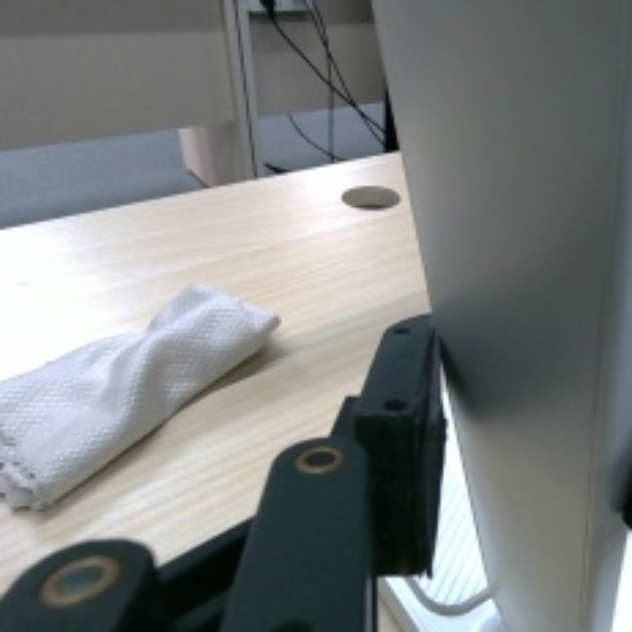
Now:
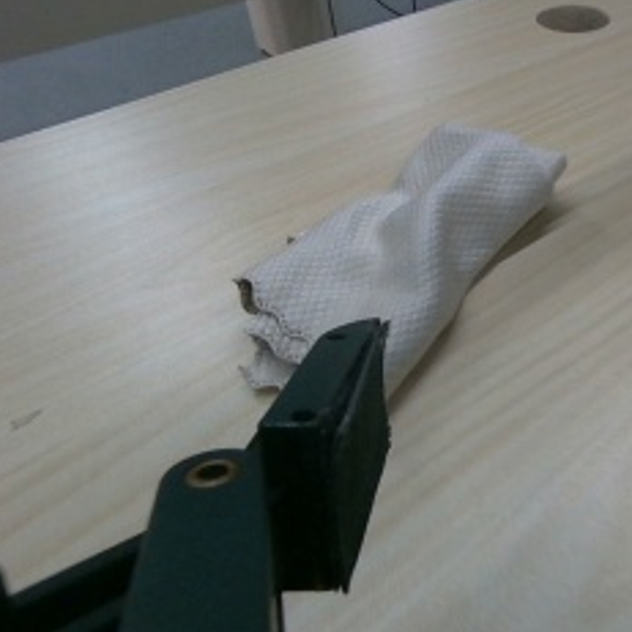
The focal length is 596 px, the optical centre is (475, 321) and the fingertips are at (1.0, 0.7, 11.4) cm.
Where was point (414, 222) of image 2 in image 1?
[129, 360]
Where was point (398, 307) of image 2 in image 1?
[97, 423]
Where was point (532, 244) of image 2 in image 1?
[243, 380]
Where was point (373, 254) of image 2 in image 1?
[101, 381]
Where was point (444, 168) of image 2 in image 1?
[182, 318]
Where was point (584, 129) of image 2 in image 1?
[331, 290]
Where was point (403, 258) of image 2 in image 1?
[114, 386]
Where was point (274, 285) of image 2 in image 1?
[2, 401]
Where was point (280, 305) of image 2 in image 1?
[2, 416]
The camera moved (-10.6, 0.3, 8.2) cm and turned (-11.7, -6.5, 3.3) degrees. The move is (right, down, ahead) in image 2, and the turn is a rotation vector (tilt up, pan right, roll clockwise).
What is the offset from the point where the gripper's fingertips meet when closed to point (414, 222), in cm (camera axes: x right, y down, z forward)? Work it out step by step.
Same point in image 1: (129, 360)
Lens distortion: small
Without the rotation = (129, 360) rotated by (11.7, 6.5, -3.3) degrees = (212, 256)
Parallax in x = 212 − 414 = -202 px
Pixels from centre = 212 − 475 = -263 px
Depth = (focal length × move right − pixels from centre × move ahead) / parallax = (596 × (-10.6) − (-263) × 8.2) / (-202) = (-6317.6 − (-2156.6)) / (-202) = -4161 / (-202) = 20.6 cm
Right of the camera = (x − centre x) × depth / focal length = (414 − 475) × 20.6 / 596 = -2.1 cm
Down from the camera = (y − centre y) × depth / focal length = (222 − 321) × 20.6 / 596 = -3.4 cm
From the fingertips = (right, down, depth) − fingertips = (-2.1, -3.4, 20.6) − (1.0, 0.7, 11.4) = (-3.1, -4.1, 9.2) cm
Is that point where the fingertips would close? no
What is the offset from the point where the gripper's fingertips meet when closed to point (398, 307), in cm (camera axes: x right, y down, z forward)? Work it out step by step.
Same point in image 1: (97, 423)
Lens distortion: small
Without the rotation = (97, 423) rotated by (11.7, 6.5, -3.3) degrees = (194, 316)
Parallax in x = 194 − 398 = -204 px
Pixels from centre = 194 − 475 = -281 px
Depth = (focal length × move right − pixels from centre × move ahead) / parallax = (596 × (-10.6) − (-281) × 8.2) / (-204) = (-6317.6 − (-2304.2)) / (-204) = -4013.4 / (-204) = 19.7 cm
Right of the camera = (x − centre x) × depth / focal length = (398 − 475) × 19.7 / 596 = -2.5 cm
Down from the camera = (y − centre y) × depth / focal length = (307 − 321) × 19.7 / 596 = -0.5 cm
From the fingertips = (right, down, depth) − fingertips = (-2.5, -0.5, 19.7) − (1.0, 0.7, 11.4) = (-3.5, -1.2, 8.3) cm
Is that point where the fingertips would close? no
